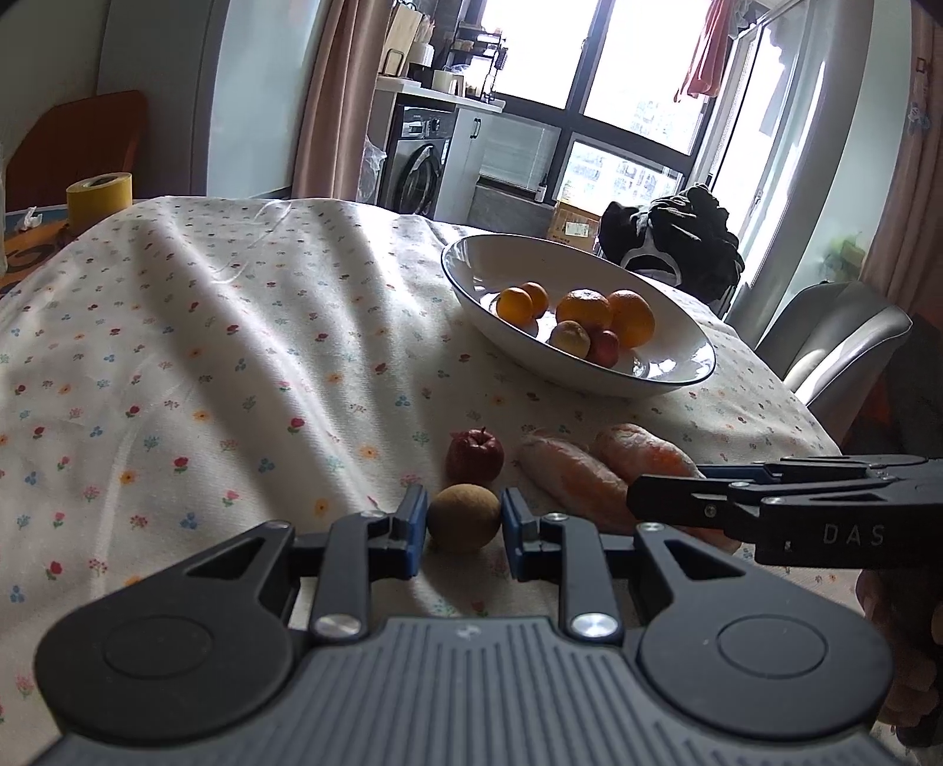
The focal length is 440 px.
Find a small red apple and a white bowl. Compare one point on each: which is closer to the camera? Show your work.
Small red apple: at (476, 453), depth ≈ 17.6 cm
White bowl: at (482, 264), depth ≈ 32.7 cm
Depths: 17.6 < 32.7
Closer: small red apple
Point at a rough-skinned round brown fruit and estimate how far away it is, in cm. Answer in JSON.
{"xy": [463, 519], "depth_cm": 13.9}
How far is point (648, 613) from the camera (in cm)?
7.3
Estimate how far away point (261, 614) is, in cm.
5.7
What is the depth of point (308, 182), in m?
1.048
